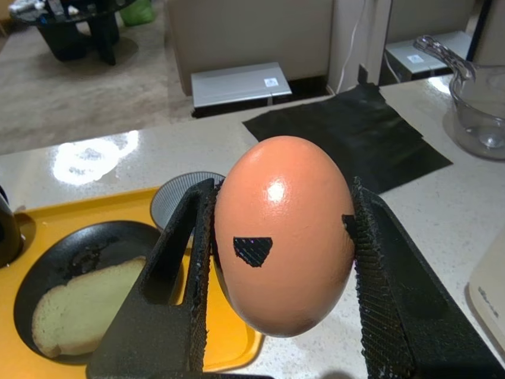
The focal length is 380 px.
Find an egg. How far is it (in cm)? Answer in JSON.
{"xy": [283, 203], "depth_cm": 9.6}
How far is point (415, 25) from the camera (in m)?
2.054
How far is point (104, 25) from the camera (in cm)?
271.0
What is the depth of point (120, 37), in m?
3.191
